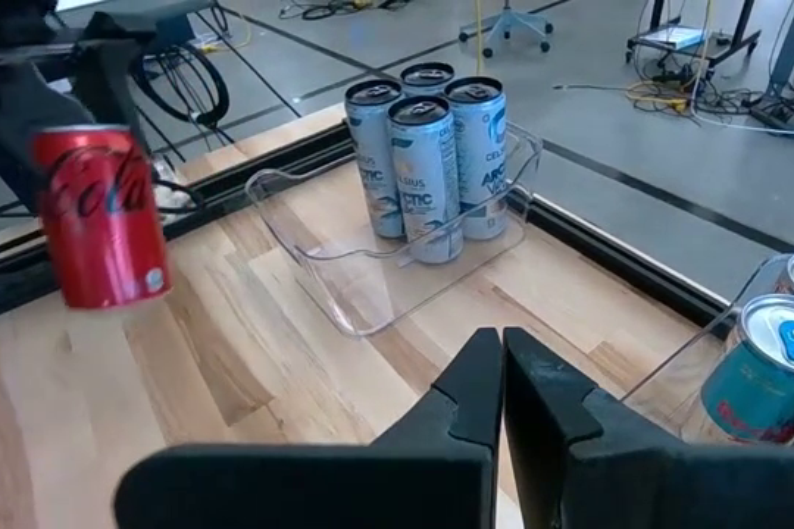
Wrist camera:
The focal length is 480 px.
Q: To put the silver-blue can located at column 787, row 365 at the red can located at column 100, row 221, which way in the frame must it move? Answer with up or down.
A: Up.
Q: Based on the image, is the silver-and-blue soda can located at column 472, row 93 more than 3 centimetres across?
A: Yes.
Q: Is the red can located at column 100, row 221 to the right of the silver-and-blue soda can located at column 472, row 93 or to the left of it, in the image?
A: Left.
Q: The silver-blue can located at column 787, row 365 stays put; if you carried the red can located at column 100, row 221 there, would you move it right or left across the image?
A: Right.
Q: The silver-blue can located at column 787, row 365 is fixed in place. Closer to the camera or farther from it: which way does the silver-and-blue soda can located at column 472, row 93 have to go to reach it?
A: Closer.
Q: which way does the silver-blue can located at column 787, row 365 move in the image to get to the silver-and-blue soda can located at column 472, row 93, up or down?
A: Up.
